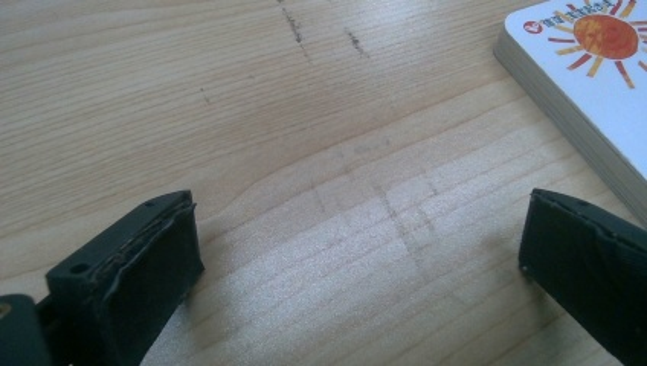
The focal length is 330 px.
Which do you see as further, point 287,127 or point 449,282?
point 287,127

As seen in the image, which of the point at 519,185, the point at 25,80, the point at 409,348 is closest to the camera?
the point at 409,348

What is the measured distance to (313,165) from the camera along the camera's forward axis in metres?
0.110

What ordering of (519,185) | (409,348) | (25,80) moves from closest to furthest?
(409,348) → (519,185) → (25,80)

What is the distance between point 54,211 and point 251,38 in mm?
94

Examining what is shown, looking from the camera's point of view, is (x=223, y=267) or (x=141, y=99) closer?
(x=223, y=267)

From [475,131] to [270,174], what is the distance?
7.3cm

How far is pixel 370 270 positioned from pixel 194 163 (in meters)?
0.067

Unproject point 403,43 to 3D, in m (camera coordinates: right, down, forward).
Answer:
(0.033, -0.057, 0.135)

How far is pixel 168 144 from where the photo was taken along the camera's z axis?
0.114 meters

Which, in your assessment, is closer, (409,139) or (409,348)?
(409,348)

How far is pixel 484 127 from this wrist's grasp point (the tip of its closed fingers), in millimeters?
54

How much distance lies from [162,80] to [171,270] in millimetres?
86

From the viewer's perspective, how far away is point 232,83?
12.6 cm

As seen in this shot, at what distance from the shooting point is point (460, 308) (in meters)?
0.091

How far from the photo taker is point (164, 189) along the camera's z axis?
0.351ft

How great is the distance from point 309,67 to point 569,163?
0.323ft

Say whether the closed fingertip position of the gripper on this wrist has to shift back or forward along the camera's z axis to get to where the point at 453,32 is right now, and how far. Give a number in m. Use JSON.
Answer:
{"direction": "forward", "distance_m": 0.025}

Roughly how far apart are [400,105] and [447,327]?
75 mm

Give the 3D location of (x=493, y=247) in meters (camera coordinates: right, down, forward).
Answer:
(0.051, 0.020, 0.098)

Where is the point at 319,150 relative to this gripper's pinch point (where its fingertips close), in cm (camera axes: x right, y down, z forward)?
(-1.2, -1.8, 0.1)

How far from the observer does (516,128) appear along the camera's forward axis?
11.6 cm

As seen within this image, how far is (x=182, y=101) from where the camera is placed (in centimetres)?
12.2

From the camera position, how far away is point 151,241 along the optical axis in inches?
2.55

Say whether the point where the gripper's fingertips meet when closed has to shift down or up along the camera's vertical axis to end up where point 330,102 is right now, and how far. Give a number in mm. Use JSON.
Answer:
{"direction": "up", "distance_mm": 36}

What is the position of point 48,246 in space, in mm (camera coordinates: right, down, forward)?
(-83, 19, 99)

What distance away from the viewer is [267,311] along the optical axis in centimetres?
9.1
